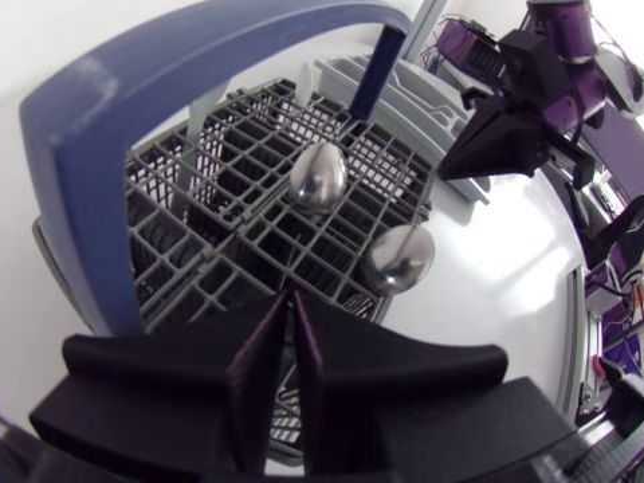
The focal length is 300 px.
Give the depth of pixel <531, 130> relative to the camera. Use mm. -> 181
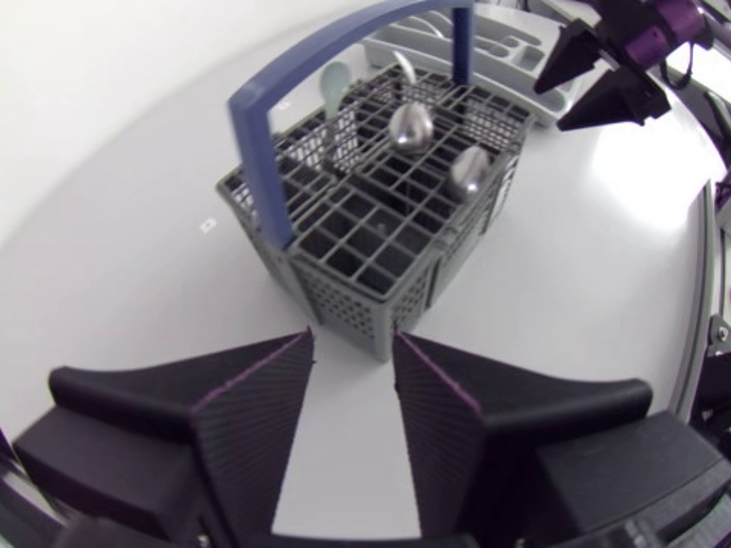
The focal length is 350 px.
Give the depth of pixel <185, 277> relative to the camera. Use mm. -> 322
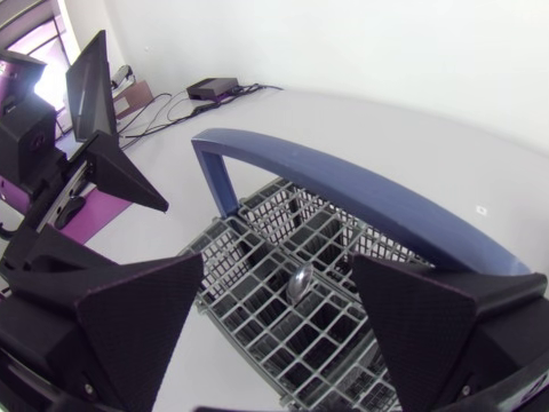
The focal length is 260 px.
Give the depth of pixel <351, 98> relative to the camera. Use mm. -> 664
